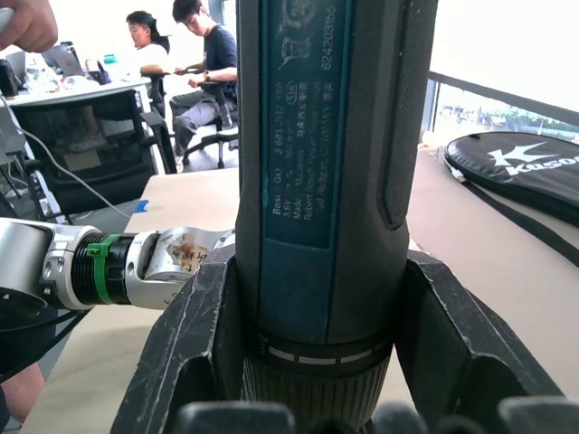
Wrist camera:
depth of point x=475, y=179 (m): 0.585
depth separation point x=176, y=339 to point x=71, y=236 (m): 0.225
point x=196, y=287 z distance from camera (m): 0.070
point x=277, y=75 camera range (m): 0.061
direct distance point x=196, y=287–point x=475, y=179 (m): 0.610
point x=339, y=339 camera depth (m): 0.073
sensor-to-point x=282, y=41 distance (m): 0.059
